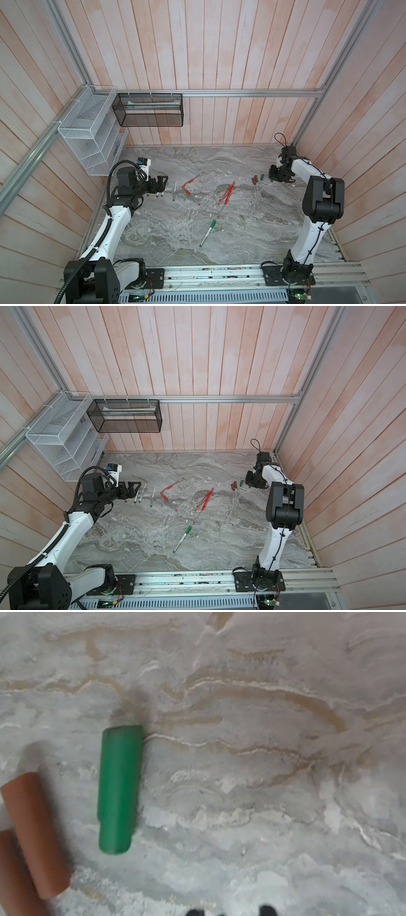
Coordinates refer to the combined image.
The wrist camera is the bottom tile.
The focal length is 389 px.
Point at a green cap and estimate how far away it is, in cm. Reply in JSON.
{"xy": [120, 788], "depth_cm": 12.8}
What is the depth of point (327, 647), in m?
0.119
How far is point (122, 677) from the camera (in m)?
0.133
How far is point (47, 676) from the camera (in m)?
0.138
